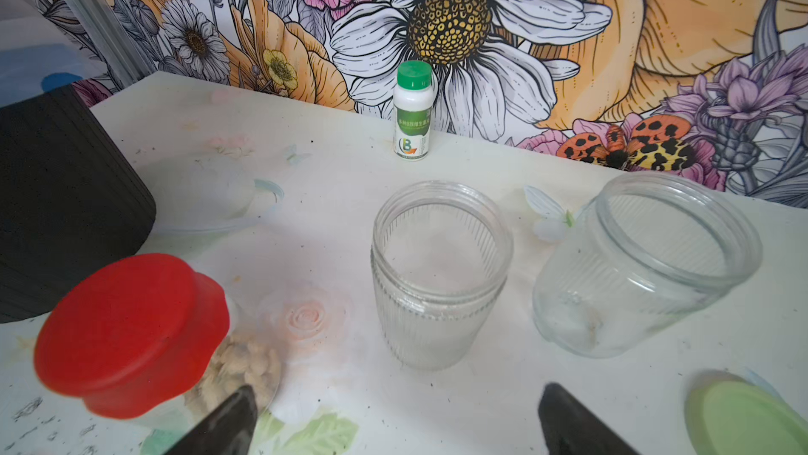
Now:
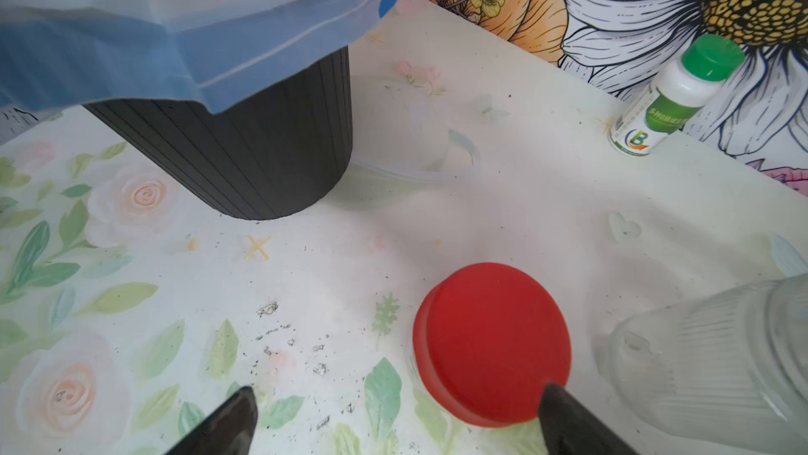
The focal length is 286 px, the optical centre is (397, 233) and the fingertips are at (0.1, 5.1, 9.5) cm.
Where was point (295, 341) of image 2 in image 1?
[57, 434]
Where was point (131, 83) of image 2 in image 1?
out of view
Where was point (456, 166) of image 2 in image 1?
[260, 207]
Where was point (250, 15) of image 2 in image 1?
out of view
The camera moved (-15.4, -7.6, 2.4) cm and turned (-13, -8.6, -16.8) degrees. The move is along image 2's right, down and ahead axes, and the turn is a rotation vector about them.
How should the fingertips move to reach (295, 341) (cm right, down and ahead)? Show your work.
In image 1: (57, 434)
Lens distortion: small
Corrected for the turn = (57, 434) rotated by (13, 8.6, 16.8) degrees = (141, 255)
Disparity in x = 141 − 295 = -154 px
Pixels from centre = 141 − 397 = -256 px
Depth = (focal length × move right − pixels from centre × move ahead) ÷ disparity = (286 × (-15.4) − (-256) × 2.4) ÷ (-154) = (-4404.4 − (-614.4)) ÷ (-154) = -3790 ÷ (-154) = 24.6 cm
Right of the camera ≈ -8.8 cm
Down from the camera ≈ 8.6 cm
From the fingertips = (right, down, depth) − fingertips = (-8.8, 8.6, 24.6) − (0.1, 5.1, 9.5) = (-8.9, 3.5, 15.1) cm
Would the fingertips close on that exact spot? no
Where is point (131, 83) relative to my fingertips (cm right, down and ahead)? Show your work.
In image 1: out of view, so can't triangulate
Estimated depth ≈ 9.9 cm
Right of the camera ≈ -9.3 cm
Down from the camera ≈ -4.9 cm
From the fingertips = (right, down, depth) − fingertips = (-9.3, -4.9, 9.9) − (0.1, 5.1, 9.5) = (-9.4, -10.0, 0.4) cm
Would the fingertips close on that exact spot? no
